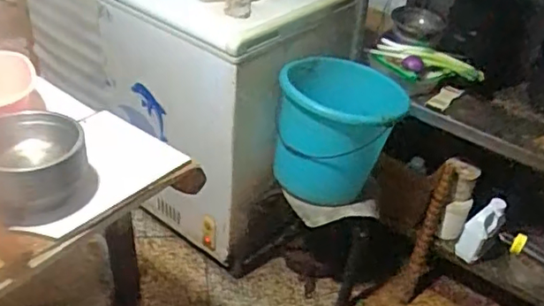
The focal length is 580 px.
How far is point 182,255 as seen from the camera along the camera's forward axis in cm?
194.6

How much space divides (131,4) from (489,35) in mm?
1040

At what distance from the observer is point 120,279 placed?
133.7cm

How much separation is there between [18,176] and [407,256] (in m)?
1.274

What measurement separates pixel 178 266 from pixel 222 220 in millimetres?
217

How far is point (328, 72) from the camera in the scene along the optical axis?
60.97 inches

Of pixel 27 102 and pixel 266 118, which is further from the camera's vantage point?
pixel 266 118

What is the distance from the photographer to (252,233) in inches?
75.18

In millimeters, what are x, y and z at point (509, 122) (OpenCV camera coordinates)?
(703, -90, 1715)

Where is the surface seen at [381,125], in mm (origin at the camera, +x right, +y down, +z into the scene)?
(285, -72, 1502)

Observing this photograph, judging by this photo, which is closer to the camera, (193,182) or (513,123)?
(193,182)

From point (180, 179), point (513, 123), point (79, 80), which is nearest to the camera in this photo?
point (180, 179)

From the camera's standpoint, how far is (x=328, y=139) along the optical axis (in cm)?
153.5

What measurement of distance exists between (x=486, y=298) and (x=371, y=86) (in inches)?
35.07

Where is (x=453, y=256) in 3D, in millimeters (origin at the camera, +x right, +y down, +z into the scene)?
(571, 327, 1821)

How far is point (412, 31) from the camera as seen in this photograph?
1.839 meters

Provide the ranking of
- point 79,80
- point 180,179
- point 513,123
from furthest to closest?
point 79,80 → point 513,123 → point 180,179

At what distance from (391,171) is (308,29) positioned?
518 millimetres

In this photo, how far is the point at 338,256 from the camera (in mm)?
1915

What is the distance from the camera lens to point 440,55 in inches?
67.57

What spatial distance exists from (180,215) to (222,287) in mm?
274

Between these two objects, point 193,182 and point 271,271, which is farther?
point 271,271

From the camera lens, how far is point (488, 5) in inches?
62.94
